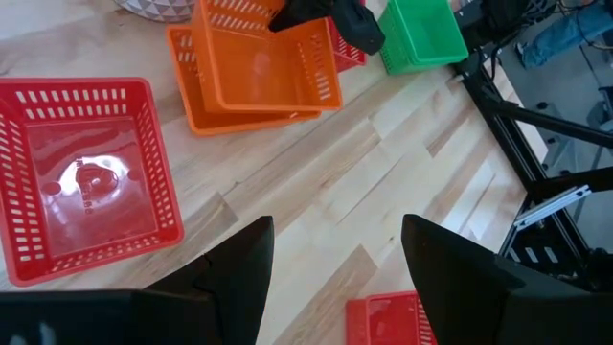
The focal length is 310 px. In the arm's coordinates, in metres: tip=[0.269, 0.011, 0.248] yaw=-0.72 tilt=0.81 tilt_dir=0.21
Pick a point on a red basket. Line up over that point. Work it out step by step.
Red basket: pixel (90, 215)
Where the gripper would land: (187, 251)
Error right in the image: about -0.089 m
Error up in the image: about 0.030 m
Image right, in the arm's axes = (cos(yaw), sin(yaw)) = (cos(-0.72), sin(-0.72)) = (0.752, -0.659)
Image up, in the arm's axes = (-sin(yaw), cos(yaw)) = (0.659, 0.752)
Move = error right * image right + error up * image up = -0.089 * (0.752, -0.659) + 0.030 * (0.659, 0.752) = (-0.047, 0.081) m
New position = tip + move = (0.269, 0.011) + (-0.047, 0.081) = (0.222, 0.092) m
Length of the move = sqrt((-0.047)^2 + 0.081^2) = 0.094 m
Lined up to begin with (within 0.02 m)? 0.094 >= 0.02, so no
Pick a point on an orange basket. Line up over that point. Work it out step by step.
Orange basket: pixel (269, 71)
Where the gripper would land: (187, 251)
Error right in the image: about 0.070 m
Error up in the image: about 0.221 m
Image right, in the arm's axes = (cos(yaw), sin(yaw)) = (cos(-0.72), sin(-0.72)) = (0.752, -0.659)
Image up, in the arm's axes = (-sin(yaw), cos(yaw)) = (0.659, 0.752)
Move = error right * image right + error up * image up = 0.070 * (0.752, -0.659) + 0.221 * (0.659, 0.752) = (0.198, 0.120) m
New position = tip + move = (0.269, 0.011) + (0.198, 0.120) = (0.467, 0.131) m
Length of the move = sqrt(0.198^2 + 0.120^2) = 0.232 m
Lined up to begin with (within 0.02 m)? 0.232 >= 0.02, so no
